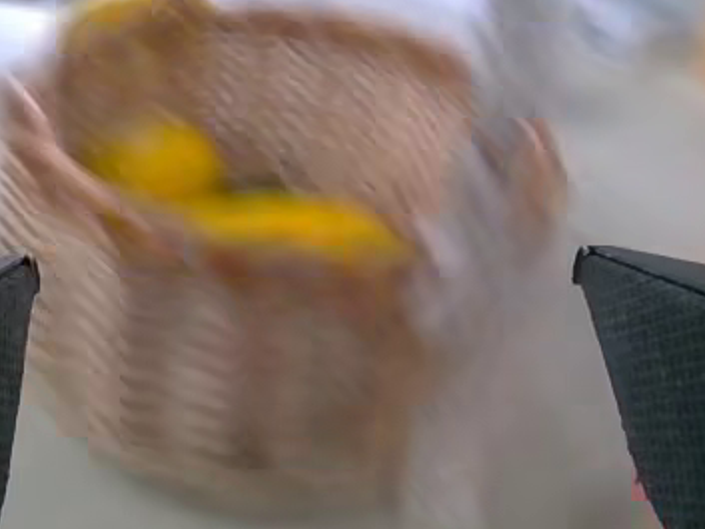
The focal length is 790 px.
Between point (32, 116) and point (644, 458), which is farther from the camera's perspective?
point (32, 116)

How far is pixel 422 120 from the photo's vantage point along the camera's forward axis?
0.339 meters

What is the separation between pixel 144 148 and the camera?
308 millimetres

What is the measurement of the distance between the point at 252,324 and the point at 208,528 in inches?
3.02

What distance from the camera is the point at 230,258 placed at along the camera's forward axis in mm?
185

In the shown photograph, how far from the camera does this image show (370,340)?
200 millimetres

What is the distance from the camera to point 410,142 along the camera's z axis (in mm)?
345

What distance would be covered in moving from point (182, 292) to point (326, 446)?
0.213 feet

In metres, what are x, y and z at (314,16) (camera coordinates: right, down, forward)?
(-0.016, -0.106, 0.336)

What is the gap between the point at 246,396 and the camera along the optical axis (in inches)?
8.28

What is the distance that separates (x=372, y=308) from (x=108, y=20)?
0.174 metres

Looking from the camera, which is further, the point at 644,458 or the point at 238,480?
the point at 238,480

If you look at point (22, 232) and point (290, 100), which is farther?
point (290, 100)

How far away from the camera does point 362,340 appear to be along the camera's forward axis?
0.199 meters

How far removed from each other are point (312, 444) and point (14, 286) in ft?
0.481

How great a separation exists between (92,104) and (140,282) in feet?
0.406

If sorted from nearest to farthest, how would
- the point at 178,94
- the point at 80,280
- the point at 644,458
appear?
the point at 644,458
the point at 80,280
the point at 178,94

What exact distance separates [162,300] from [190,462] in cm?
5.7

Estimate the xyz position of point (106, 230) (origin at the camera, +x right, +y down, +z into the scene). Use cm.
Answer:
(-6.2, -0.9, 19.3)

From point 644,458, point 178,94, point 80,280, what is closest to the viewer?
point 644,458

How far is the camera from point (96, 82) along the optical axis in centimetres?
29.3

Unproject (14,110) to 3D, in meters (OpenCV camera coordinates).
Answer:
(-0.099, -0.045, 0.219)

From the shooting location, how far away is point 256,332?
0.644 ft
